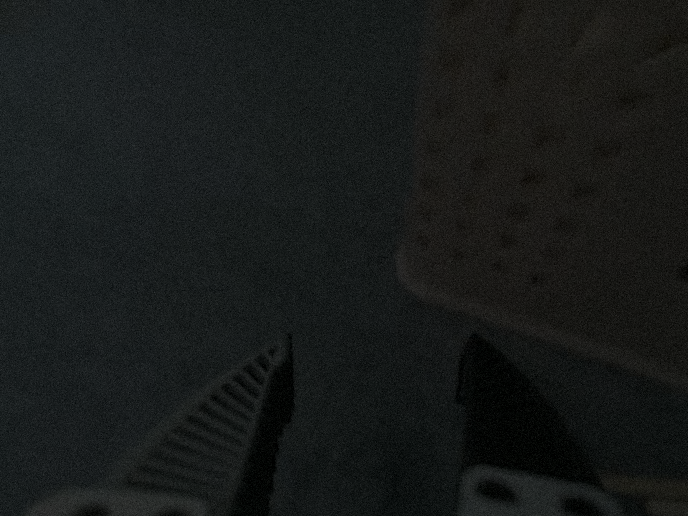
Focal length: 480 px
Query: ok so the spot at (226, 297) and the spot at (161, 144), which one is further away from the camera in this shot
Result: spot at (161, 144)
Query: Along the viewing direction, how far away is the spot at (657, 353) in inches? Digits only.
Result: 6.9
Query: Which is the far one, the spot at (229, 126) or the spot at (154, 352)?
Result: spot at (229, 126)
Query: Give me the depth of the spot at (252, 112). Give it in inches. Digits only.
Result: 10.4
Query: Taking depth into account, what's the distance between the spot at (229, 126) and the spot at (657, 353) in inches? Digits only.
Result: 8.6
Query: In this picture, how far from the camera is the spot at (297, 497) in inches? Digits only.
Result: 6.4
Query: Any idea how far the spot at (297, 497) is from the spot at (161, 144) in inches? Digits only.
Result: 7.3
